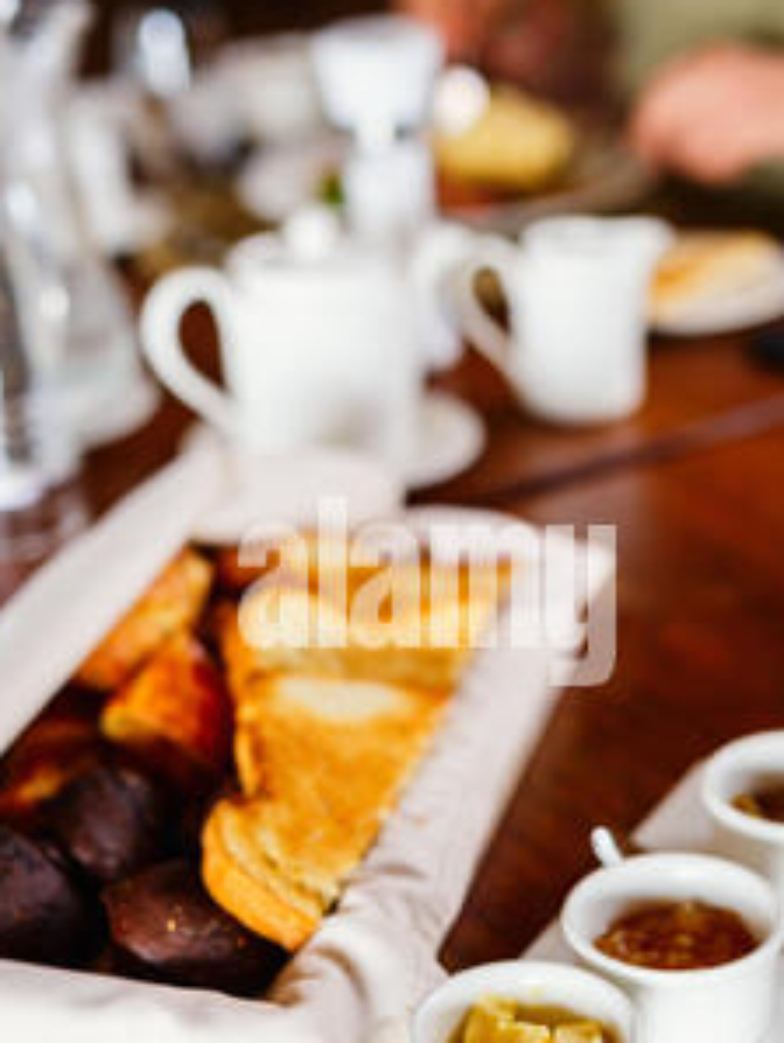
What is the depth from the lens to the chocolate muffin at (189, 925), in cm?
63.2
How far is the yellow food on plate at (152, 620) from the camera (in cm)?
80.7
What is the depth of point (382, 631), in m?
0.809
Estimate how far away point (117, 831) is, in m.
0.690
